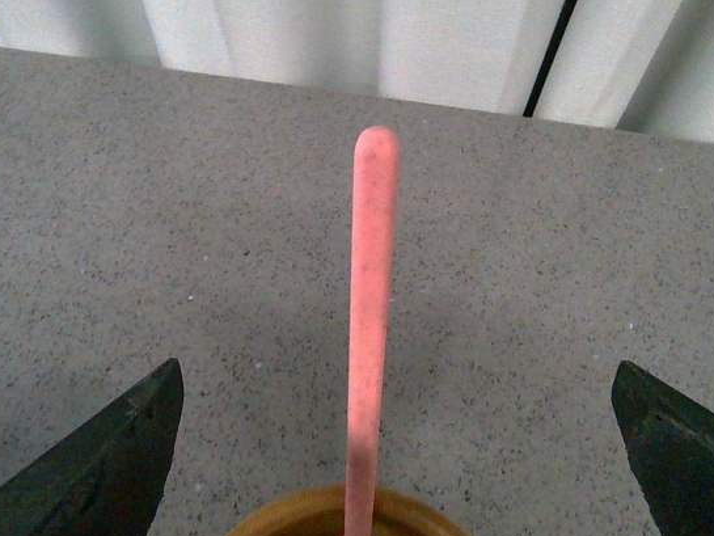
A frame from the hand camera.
(1) Distance, pixel (140, 409) to pixel (523, 108)? Measure in cm.
Solution: 39.5 centimeters
(2) Locate a chopstick with one point. If it isn't there, say "NOT_FOUND".
Solution: (370, 329)
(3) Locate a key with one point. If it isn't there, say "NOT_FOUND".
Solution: NOT_FOUND
(4) How much extra depth does pixel (508, 442) have over the holder at (270, 532)? Measure in cm. If it isn't there, say "NOT_FOUND".
Solution: 14.0 centimeters
(5) Is pixel (700, 150) more distant from the camera than 20 centimeters? Write 1 for yes and 0 for no.
Solution: 1
